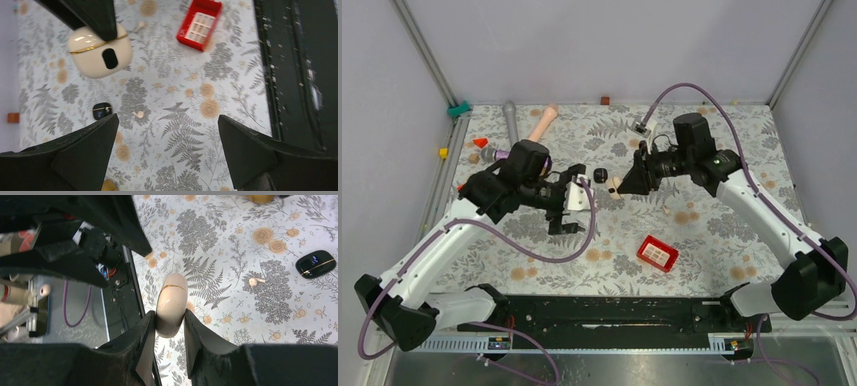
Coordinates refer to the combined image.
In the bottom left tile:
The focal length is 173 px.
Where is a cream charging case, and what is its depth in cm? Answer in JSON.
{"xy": [171, 301], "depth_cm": 12.7}
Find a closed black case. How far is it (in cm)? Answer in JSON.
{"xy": [315, 263], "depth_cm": 30.0}
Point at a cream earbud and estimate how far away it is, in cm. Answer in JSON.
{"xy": [255, 280], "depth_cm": 34.9}
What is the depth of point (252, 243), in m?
0.382
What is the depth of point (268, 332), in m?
0.328
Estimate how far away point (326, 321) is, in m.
0.292
